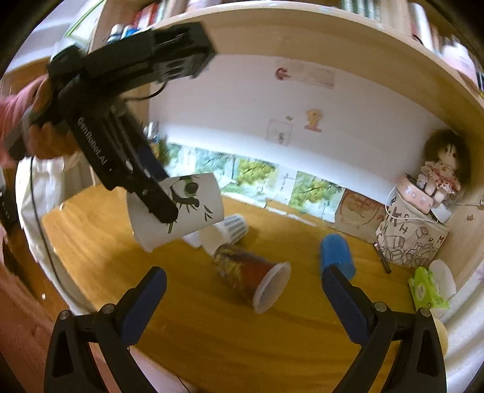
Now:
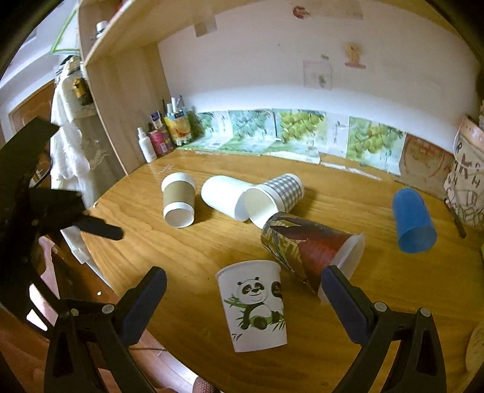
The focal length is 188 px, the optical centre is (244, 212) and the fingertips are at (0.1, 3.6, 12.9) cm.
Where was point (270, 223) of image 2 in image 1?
[219, 250]
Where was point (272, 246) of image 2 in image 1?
[220, 267]
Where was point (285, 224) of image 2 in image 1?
[230, 252]
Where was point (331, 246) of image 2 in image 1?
[262, 270]
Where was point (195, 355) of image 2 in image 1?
[156, 347]
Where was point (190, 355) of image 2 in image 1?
[152, 347]
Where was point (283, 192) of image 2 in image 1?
[231, 229]
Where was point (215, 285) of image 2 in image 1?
[171, 294]
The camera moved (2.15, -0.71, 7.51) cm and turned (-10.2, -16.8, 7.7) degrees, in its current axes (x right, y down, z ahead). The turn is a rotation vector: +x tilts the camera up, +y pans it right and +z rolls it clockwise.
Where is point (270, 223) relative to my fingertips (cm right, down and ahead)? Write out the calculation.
Match in image 1: (219, 250)
Lens distortion: small
With the camera's turn undone = (219, 250) rotated by (10.2, 16.8, -7.7) degrees = (277, 215)
Shift in y = 215 - 223 = -8 px, too small to triangulate
Estimated depth ≈ 22.6 cm
Right of the camera = (x - centre x) · depth / focal length = (270 - 244) · 22.6 / 188 = 3.1 cm
Down from the camera = (y - centre y) · depth / focal length = (223 - 212) · 22.6 / 188 = 1.3 cm
From the fingertips = (right, down, depth) - fingertips = (3.1, 1.3, 22.6) - (0.1, 3.6, 12.9) = (3.0, -2.3, 9.7) cm
Between the fingers? no
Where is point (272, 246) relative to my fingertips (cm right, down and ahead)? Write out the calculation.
Match in image 1: (220, 267)
Lens distortion: too large to triangulate
Estimated depth ≈ 21.7 cm
Right of the camera = (x - centre x) · depth / focal length = (272 - 244) · 21.7 / 188 = 3.2 cm
Down from the camera = (y - centre y) · depth / focal length = (246 - 212) · 21.7 / 188 = 3.9 cm
From the fingertips = (right, down, depth) - fingertips = (3.2, 3.9, 21.7) - (0.1, 3.6, 12.9) = (3.1, 0.3, 8.8) cm
Between the fingers? no
